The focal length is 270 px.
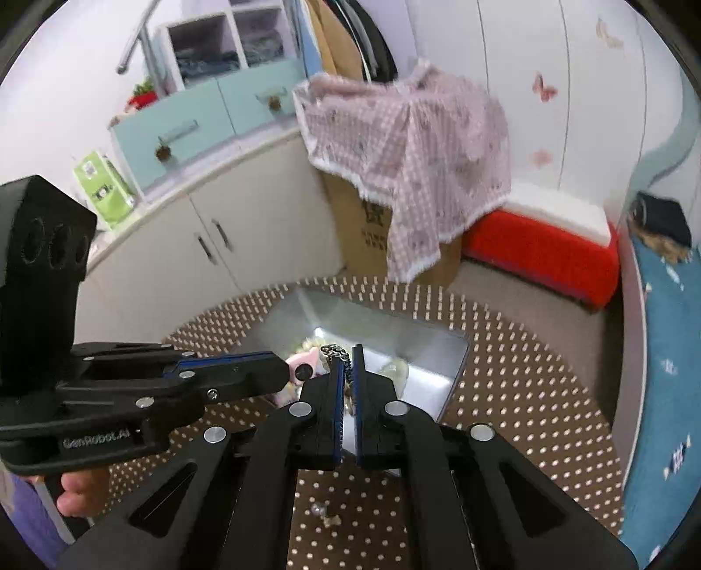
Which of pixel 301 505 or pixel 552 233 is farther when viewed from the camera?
pixel 552 233

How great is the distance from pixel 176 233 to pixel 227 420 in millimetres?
667

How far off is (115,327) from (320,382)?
0.849 metres

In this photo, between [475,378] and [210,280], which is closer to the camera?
[475,378]

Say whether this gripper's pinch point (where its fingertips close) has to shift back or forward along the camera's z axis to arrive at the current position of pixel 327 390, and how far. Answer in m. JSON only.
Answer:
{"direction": "back", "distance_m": 0.034}

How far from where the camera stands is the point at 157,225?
0.617m

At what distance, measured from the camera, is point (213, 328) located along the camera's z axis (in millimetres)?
304

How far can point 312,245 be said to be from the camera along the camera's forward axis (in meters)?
1.119

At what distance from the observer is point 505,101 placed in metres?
0.855

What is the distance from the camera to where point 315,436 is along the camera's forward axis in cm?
7.3

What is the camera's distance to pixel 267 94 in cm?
76.7

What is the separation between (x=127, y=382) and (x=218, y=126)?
929 mm

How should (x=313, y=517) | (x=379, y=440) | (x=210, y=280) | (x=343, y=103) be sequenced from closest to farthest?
1. (x=379, y=440)
2. (x=313, y=517)
3. (x=343, y=103)
4. (x=210, y=280)

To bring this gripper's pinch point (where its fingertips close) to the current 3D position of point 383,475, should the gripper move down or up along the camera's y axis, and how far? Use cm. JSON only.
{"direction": "down", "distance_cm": 9.6}

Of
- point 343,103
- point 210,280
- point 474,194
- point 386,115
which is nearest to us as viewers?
point 386,115

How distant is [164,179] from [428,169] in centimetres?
79.8

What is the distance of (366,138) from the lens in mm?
700

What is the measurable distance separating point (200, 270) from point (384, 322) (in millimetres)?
768

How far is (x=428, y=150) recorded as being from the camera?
646 millimetres

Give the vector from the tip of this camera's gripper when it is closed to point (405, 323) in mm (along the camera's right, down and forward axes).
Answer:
(39, -16, 49)

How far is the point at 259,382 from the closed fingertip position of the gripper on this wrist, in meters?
0.043

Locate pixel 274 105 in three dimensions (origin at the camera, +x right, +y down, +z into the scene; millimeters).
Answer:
(-265, -691, 802)

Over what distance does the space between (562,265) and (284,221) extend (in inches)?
45.85

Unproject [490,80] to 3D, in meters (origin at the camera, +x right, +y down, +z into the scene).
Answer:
(0.670, -0.975, 0.826)

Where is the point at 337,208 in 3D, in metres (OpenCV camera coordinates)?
(-0.035, -0.344, 1.073)

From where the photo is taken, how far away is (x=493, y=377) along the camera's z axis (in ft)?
0.639
